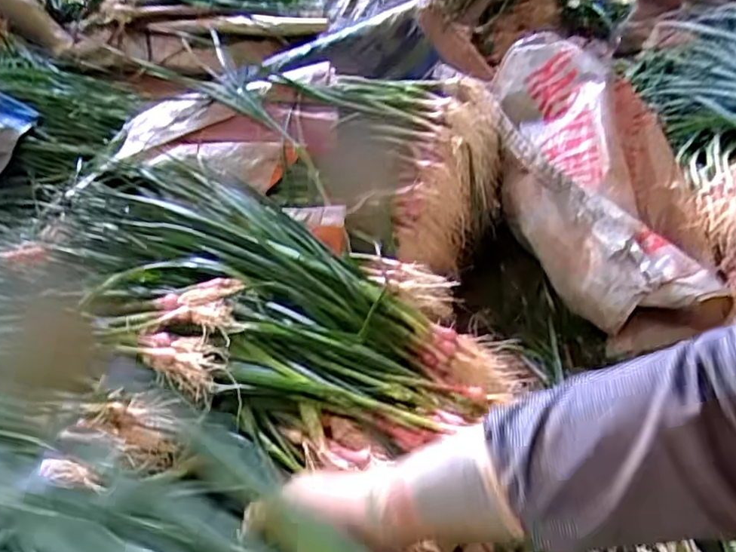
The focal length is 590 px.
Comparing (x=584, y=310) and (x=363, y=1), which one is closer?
(x=584, y=310)

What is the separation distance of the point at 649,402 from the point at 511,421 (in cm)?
7.0

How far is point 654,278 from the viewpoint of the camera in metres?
0.621

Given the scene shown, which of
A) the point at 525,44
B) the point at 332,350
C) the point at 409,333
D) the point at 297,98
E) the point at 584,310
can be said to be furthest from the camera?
the point at 525,44

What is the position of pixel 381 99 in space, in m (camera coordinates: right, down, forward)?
(0.016, -0.242, 0.816)

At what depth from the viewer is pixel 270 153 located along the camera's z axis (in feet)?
2.520

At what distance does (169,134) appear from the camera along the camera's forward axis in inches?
32.22

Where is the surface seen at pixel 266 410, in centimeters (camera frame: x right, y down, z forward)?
(-9.1, 12.0, 52.6)

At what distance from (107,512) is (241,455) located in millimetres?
112

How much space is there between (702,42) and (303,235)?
76.0cm

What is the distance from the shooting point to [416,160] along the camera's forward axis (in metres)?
0.755

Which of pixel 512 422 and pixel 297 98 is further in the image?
pixel 297 98

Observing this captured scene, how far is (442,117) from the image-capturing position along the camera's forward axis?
0.783 meters

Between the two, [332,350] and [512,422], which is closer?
[512,422]

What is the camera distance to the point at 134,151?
789 millimetres

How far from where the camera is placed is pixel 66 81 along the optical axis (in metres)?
1.105

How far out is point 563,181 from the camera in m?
0.736

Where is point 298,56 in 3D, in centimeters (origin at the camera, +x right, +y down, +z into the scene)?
(-18.4, -57.3, 152.2)

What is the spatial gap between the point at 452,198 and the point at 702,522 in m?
0.482

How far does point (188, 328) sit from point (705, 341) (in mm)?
433

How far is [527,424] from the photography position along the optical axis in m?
0.337

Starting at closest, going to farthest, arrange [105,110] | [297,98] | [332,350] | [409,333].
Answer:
[332,350] → [409,333] → [297,98] → [105,110]

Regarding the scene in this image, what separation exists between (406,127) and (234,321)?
0.370 metres
